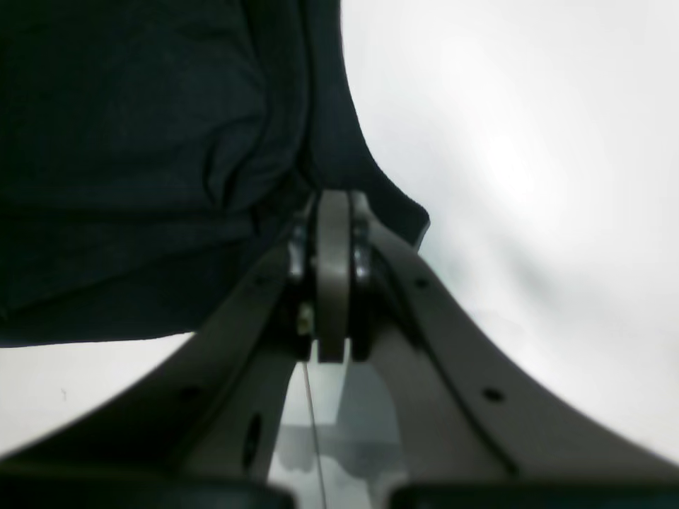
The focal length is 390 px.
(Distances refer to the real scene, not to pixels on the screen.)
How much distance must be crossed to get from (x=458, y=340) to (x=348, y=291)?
0.034m

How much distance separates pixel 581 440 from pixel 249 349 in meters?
0.051

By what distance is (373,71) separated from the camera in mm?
170

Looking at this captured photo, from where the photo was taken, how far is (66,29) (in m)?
0.197

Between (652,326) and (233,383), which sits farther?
(652,326)

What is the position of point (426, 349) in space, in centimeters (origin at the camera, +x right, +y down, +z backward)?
(1.5, 1.6, -6.7)

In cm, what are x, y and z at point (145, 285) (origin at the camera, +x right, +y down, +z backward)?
(-9.9, 1.6, -19.8)

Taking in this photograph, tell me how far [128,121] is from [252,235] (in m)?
0.087

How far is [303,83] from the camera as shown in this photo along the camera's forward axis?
16.9 centimetres

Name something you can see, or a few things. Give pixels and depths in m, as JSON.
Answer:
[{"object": "T-shirt", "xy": [98, 177], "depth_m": 0.196}]

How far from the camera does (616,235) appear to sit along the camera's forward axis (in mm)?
154

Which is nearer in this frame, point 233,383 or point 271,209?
point 233,383

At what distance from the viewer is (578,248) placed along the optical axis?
0.157 metres

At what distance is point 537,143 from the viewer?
158 millimetres

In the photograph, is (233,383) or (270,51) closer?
(233,383)

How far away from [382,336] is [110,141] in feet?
0.590

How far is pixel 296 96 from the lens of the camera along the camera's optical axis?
171mm

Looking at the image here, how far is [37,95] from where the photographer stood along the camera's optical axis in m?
0.203
